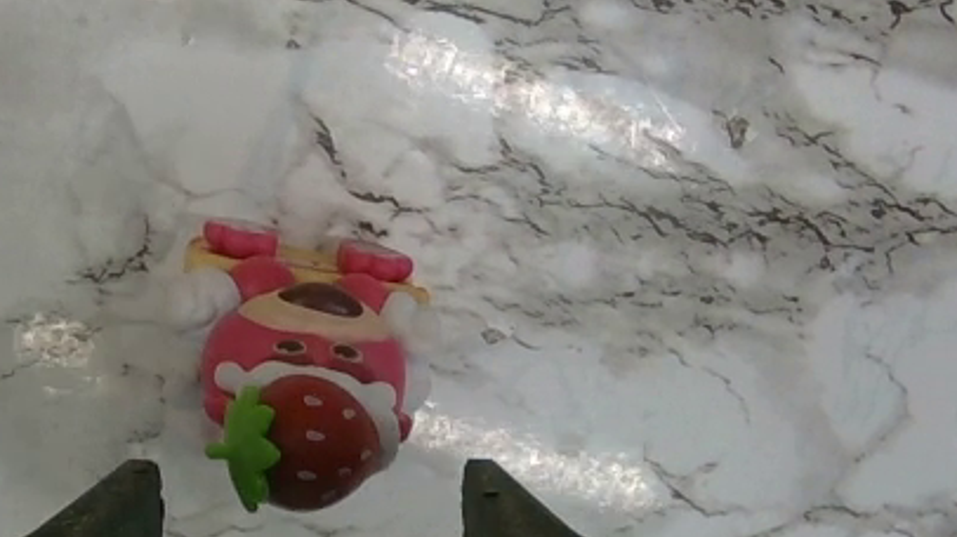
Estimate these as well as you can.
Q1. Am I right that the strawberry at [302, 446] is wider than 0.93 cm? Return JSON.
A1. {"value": true}

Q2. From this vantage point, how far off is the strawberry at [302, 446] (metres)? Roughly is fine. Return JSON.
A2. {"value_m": 0.14}

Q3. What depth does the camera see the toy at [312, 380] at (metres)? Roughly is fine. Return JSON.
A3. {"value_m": 0.14}

